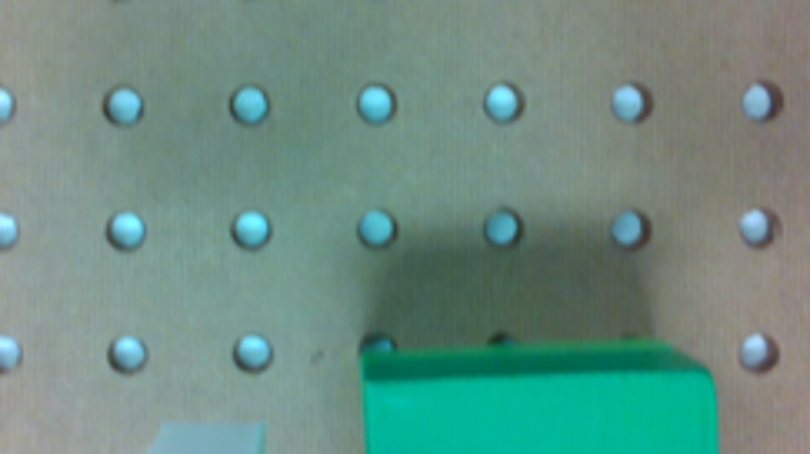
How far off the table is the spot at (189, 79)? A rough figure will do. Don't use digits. Zero inches.
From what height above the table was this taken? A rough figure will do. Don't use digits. Eight inches.
